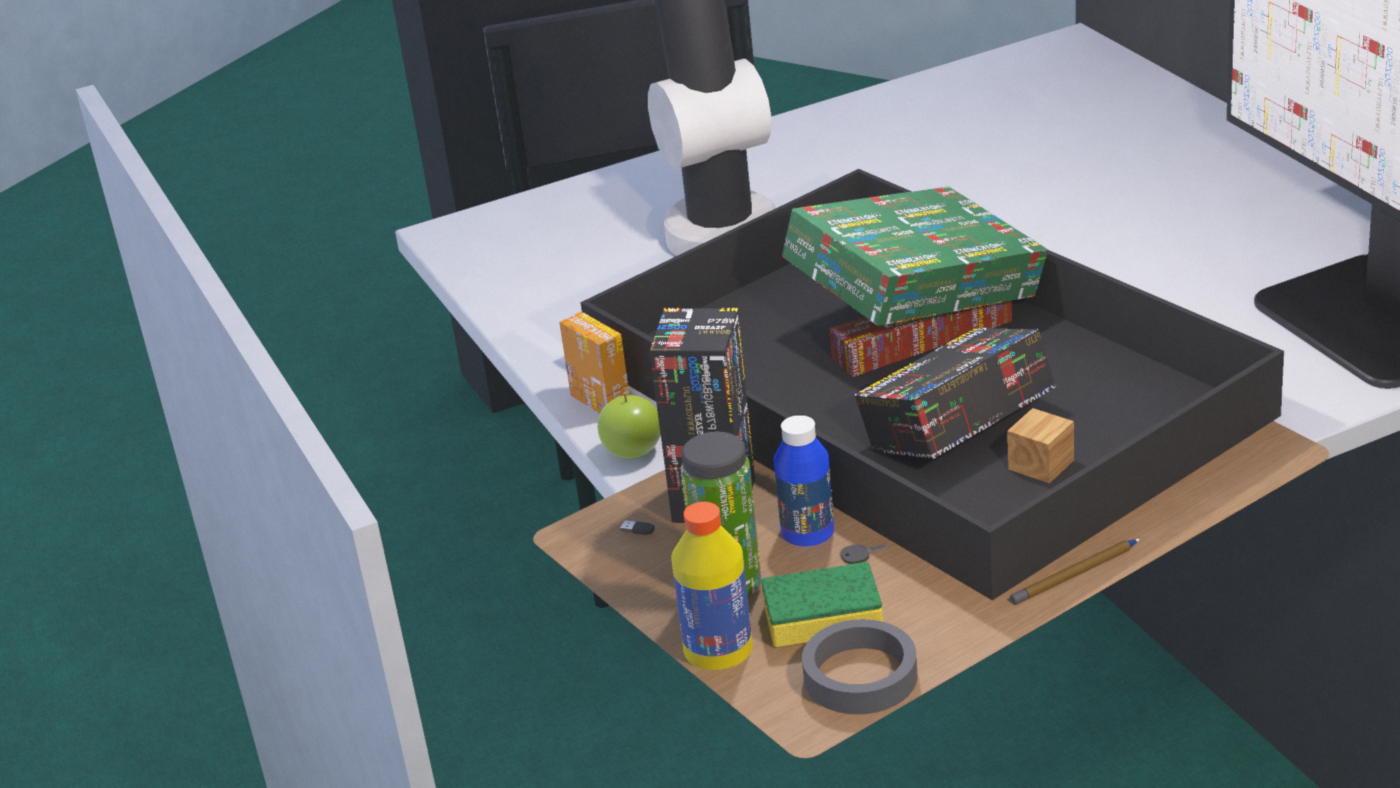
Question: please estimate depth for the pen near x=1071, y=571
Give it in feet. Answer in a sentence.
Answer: That's 6.4ft.

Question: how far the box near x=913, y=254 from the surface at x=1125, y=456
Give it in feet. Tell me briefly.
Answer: About 1.1ft, straight-line.

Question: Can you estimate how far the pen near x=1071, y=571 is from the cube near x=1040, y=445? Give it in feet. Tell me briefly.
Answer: Roughly 0.5ft.

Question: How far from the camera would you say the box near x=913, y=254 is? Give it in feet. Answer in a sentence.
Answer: It's about 7.3ft away.

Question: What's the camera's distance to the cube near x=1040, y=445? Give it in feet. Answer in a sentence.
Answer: It's 6.8ft away.

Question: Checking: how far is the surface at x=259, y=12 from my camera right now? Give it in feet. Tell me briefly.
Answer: Around 18.6ft.

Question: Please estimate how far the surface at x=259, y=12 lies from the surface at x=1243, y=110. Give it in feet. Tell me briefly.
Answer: Roughly 12.4ft.

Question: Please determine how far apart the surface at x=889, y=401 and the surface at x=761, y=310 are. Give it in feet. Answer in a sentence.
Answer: It's about 1.1ft.

